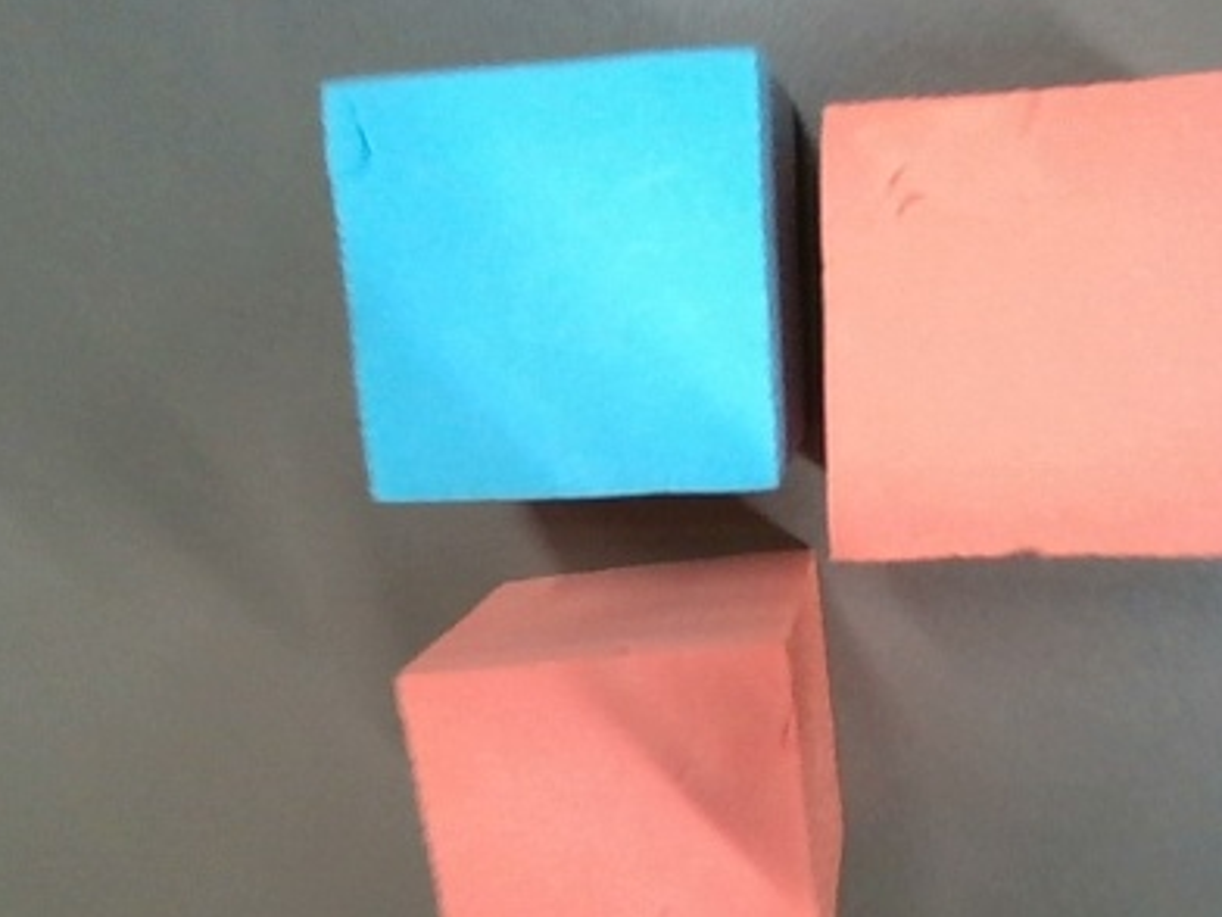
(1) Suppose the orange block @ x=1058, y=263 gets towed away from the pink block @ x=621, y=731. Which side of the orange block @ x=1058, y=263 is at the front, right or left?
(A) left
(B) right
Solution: B
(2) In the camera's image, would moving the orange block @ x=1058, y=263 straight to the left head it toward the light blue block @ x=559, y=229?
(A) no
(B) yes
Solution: B
